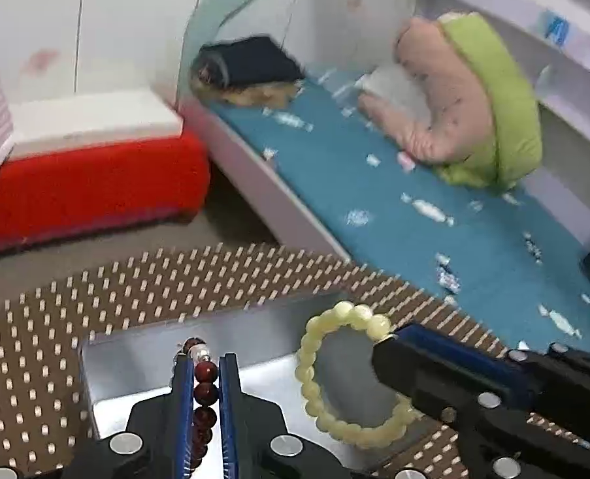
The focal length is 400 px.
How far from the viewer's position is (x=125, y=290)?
259mm

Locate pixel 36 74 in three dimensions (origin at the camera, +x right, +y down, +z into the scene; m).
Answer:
(-0.799, -0.560, 1.035)

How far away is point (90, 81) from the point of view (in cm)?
118.0

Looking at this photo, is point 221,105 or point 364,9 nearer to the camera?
point 221,105

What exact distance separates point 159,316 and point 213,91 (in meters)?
1.15

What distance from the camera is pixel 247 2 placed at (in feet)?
4.26

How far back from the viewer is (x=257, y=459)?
0.248ft

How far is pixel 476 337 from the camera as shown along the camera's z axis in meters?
0.34

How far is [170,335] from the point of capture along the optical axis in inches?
6.82

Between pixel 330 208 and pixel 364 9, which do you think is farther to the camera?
pixel 364 9

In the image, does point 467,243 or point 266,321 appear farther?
point 467,243

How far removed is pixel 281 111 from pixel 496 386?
130.4 cm

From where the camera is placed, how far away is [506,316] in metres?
0.87

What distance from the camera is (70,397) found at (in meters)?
0.19

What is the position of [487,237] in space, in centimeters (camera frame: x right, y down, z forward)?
(58.9, -1.3, 112.9)

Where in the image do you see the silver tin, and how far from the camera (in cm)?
[136, 364], 17.1 cm

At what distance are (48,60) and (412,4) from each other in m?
1.68

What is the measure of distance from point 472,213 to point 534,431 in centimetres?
125.0
